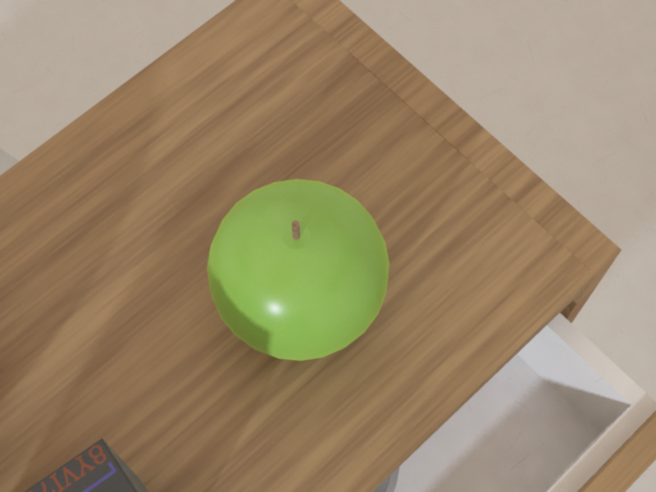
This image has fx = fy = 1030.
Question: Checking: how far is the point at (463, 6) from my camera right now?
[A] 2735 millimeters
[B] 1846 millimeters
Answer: [B]

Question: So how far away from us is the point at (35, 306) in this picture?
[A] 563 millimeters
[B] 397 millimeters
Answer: [B]

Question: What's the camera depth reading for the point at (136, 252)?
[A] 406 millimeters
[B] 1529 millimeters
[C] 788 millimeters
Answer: [A]

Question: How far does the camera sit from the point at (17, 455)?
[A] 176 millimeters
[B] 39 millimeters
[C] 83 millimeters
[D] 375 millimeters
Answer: [D]

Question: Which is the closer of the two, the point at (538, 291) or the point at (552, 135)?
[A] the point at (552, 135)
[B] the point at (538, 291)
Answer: [B]

